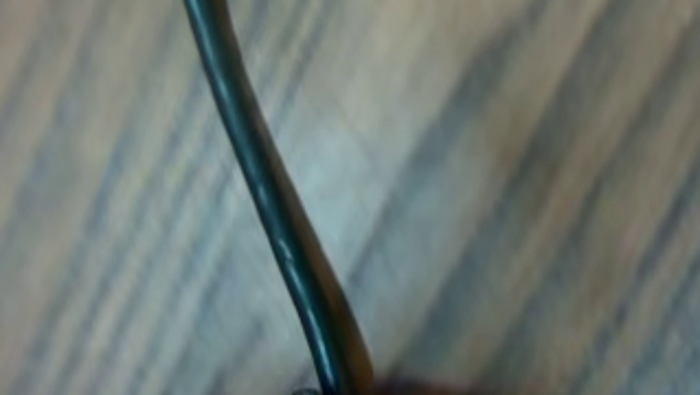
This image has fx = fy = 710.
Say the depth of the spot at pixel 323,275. 10.5 centimeters
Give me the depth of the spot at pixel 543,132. 9.9 centimeters
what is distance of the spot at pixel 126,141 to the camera 11.1 centimeters
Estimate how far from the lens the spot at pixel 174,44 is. 11.0 centimeters
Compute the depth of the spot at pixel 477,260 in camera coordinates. 10.1 centimeters
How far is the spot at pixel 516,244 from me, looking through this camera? 10.0 centimeters
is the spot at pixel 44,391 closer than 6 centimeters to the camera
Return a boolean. false
